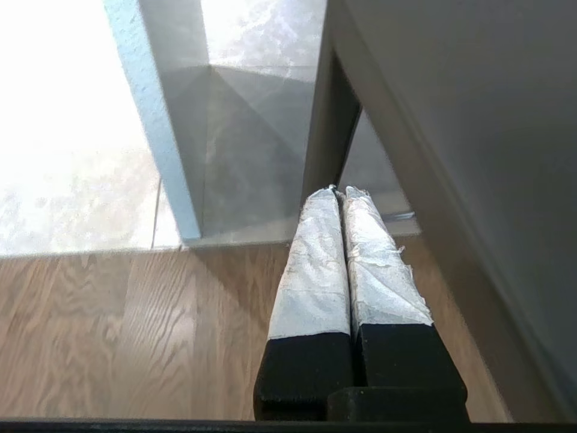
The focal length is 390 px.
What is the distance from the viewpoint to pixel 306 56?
1249 mm

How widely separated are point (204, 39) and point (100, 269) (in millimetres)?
685

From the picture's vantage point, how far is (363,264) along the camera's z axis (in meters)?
0.10

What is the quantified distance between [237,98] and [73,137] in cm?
43.4

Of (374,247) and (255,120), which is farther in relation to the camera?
(255,120)

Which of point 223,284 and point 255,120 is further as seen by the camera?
point 255,120

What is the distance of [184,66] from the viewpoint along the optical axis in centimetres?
71.4

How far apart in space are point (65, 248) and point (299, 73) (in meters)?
0.81

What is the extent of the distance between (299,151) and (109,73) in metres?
0.61

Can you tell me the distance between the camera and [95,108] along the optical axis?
1051 mm

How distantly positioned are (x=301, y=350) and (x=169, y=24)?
620 millimetres

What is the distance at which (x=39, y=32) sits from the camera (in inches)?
48.23

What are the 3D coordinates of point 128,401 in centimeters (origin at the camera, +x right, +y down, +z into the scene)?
(-27.2, 31.4, 66.1)

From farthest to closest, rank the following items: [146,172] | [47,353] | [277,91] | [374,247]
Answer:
[277,91] → [146,172] → [47,353] → [374,247]

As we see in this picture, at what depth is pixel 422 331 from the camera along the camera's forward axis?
0.08 meters

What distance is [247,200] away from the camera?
0.91 metres

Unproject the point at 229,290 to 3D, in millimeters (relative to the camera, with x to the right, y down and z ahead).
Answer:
(-118, 147, 783)

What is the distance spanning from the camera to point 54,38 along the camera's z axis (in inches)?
47.81

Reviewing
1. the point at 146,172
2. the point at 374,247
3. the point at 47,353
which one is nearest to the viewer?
the point at 374,247

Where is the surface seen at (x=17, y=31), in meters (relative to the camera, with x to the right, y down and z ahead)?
(-0.832, -0.568, 1.222)

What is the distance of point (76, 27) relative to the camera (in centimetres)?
125.4

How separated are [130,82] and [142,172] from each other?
1.495ft

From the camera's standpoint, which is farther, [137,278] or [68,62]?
[68,62]
